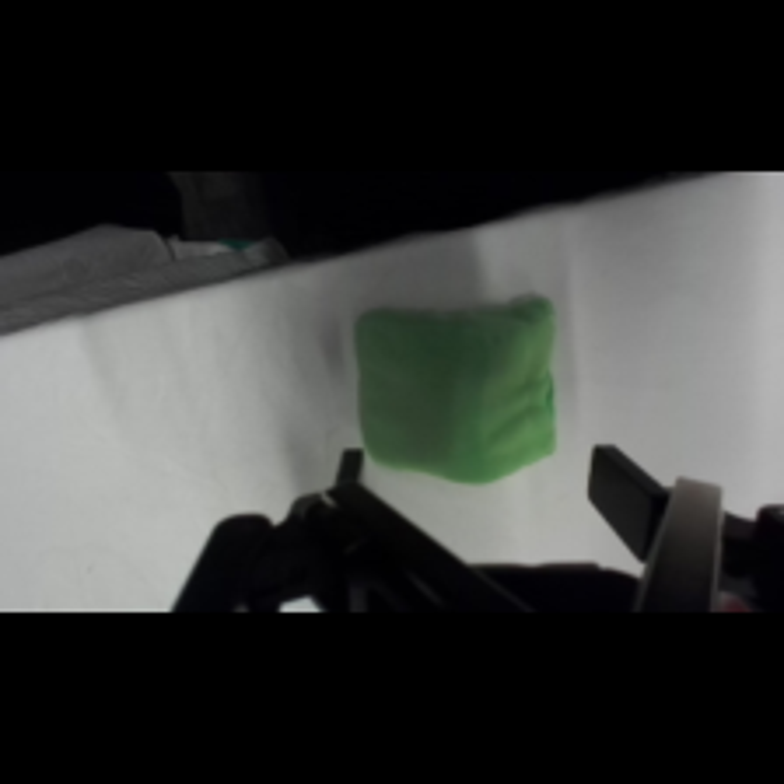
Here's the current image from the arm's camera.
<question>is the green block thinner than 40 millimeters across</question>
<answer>no</answer>
